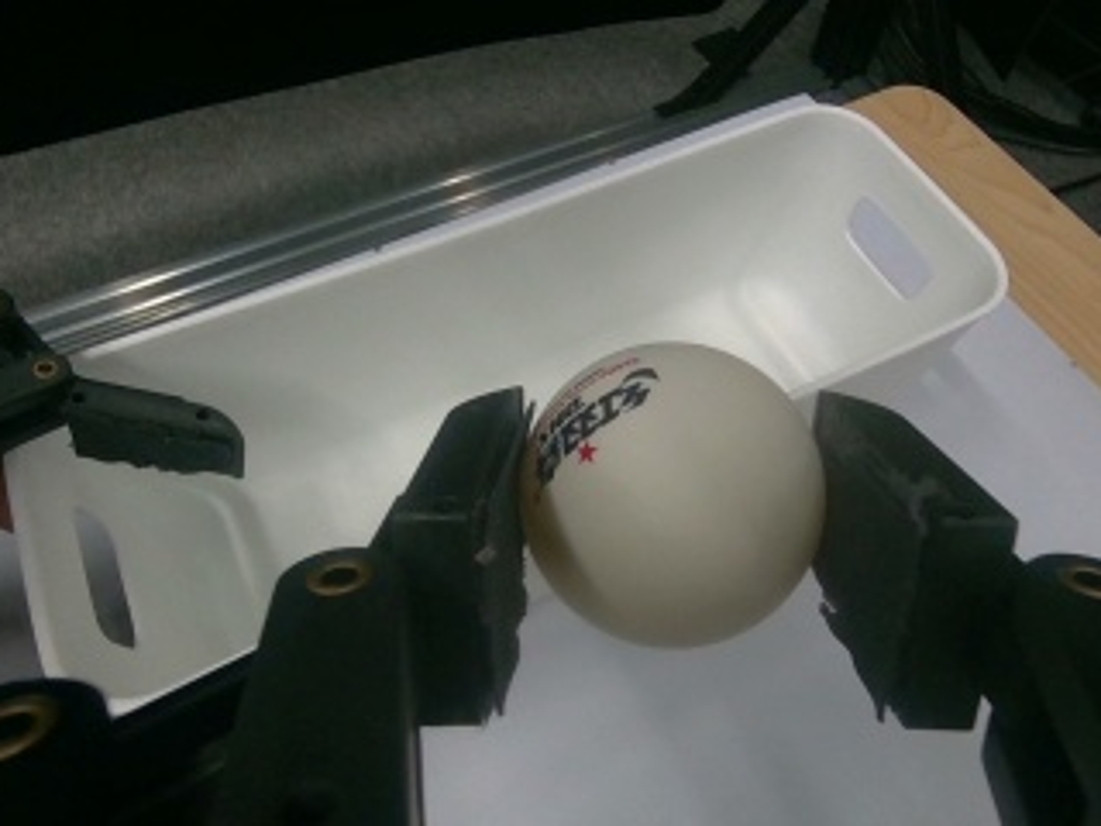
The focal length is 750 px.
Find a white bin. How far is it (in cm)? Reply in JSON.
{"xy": [765, 242], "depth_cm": 31.5}
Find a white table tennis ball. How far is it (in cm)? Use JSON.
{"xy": [700, 493], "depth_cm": 8.1}
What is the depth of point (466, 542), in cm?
7.3
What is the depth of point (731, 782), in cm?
24.3
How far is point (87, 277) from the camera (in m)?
1.146
